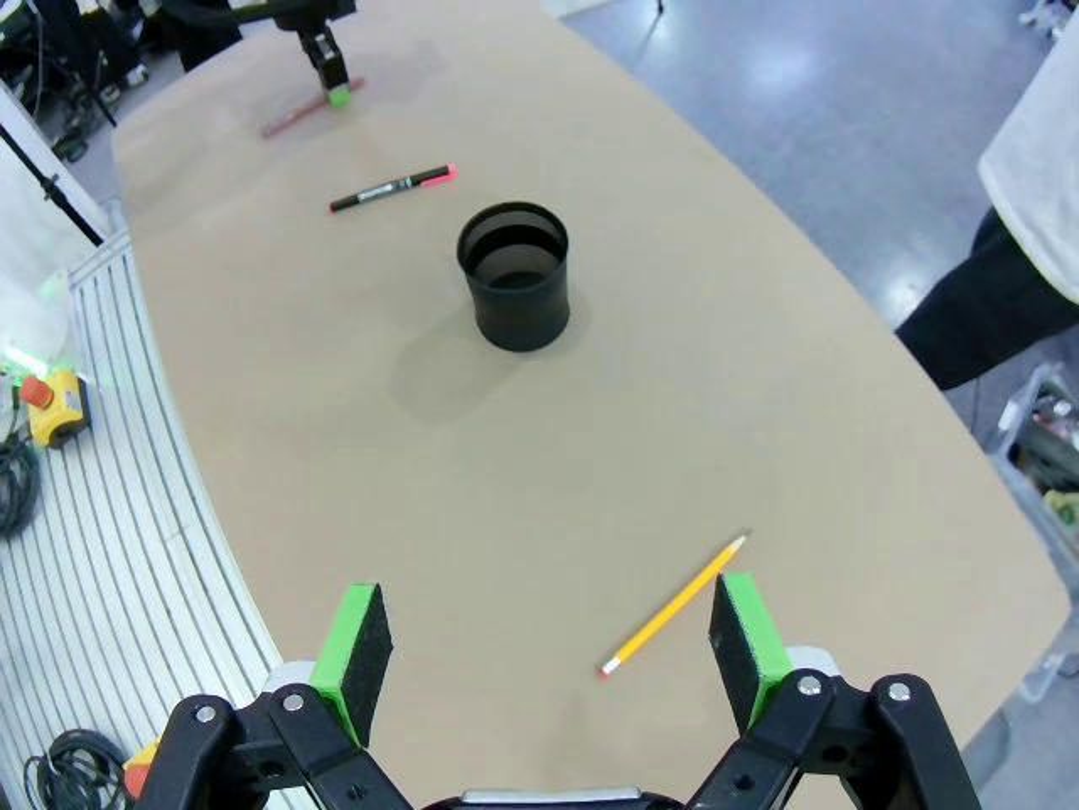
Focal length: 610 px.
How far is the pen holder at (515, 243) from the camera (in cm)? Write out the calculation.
True span ≈ 12.1 cm
Edge pixels: (511, 203), (514, 349)
Span in pixels = √((514 − 511)² + (349 − 203)²) = 146 px
Depth = focal length × true span / span in pixels = 610 × 12.1 / 146 = 50.6 cm
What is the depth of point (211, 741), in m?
0.081
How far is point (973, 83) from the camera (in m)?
1.943
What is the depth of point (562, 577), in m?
0.452
